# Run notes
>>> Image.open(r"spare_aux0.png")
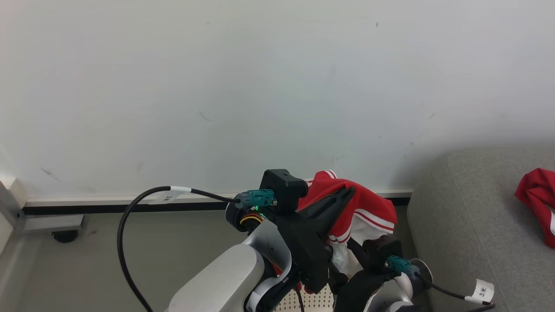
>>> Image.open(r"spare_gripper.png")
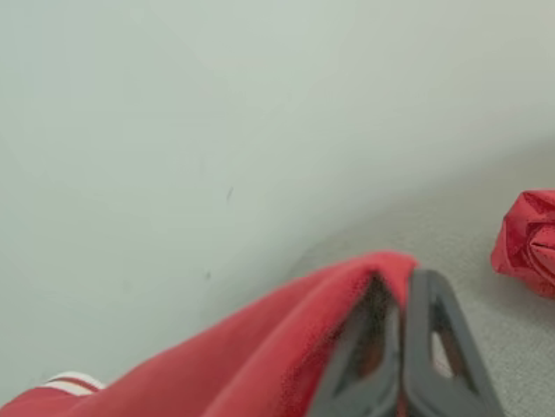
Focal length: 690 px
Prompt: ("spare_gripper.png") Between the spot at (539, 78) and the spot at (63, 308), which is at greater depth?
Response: the spot at (539, 78)

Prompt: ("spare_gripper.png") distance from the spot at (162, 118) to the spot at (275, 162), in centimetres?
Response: 16.4 centimetres

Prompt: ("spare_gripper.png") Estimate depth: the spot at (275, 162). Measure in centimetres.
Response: 82.5 centimetres

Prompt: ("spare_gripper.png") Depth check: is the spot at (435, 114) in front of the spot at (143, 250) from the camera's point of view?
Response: nope

